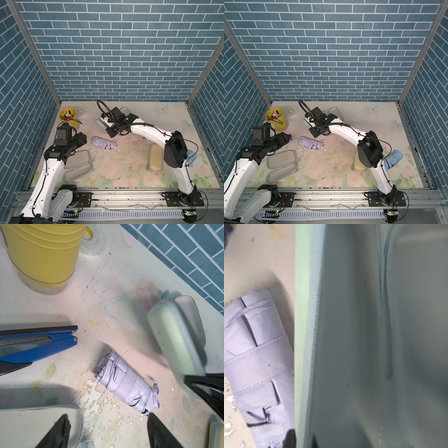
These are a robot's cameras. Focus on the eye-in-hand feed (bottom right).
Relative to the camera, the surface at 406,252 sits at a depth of 22.4 centimeters.
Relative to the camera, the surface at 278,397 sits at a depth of 17.8 centimeters.
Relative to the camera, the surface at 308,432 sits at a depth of 7.4 centimeters.
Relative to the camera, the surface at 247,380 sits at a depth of 17.4 centimeters.
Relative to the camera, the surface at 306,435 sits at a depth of 7.4 centimeters.
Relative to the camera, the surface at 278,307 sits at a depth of 21.7 centimeters.
